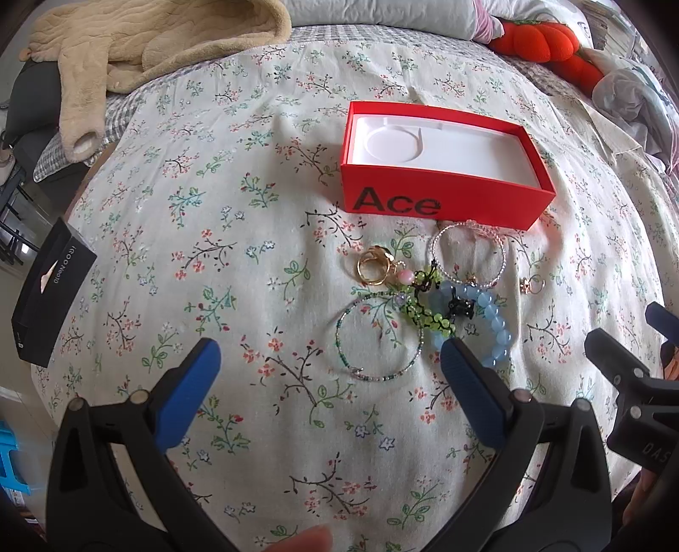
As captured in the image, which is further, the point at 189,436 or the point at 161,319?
the point at 161,319

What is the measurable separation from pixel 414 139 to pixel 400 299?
14.5 centimetres

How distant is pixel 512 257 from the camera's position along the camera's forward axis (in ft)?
0.577

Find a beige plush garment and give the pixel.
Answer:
(140,46)

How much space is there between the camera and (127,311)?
0.602 feet

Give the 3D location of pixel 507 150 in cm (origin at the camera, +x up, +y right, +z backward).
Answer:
(11.0, 16.9, -18.5)

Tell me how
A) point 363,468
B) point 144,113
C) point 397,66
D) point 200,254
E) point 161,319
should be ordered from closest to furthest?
point 363,468 → point 161,319 → point 200,254 → point 397,66 → point 144,113

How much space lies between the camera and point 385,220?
0.214 metres

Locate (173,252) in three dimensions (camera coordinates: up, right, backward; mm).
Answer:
(14, -139, -207)

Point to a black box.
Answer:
(51,292)

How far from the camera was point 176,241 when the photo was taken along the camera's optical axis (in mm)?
212

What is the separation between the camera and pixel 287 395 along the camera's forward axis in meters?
0.155

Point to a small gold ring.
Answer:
[530, 283]

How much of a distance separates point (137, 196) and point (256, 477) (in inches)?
12.57

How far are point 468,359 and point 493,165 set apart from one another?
0.597 feet

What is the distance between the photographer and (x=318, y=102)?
0.323 meters

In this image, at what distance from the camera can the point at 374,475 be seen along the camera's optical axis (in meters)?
0.123

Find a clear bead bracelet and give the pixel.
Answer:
[469, 252]

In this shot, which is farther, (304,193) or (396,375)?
(304,193)

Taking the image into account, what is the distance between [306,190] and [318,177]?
0.024 meters

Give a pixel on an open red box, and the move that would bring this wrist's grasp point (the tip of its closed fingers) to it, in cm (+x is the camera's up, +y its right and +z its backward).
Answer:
(441, 199), offset (8.7, 8.8, -5.3)

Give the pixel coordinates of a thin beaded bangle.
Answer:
(379, 339)

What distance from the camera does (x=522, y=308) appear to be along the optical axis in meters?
0.162
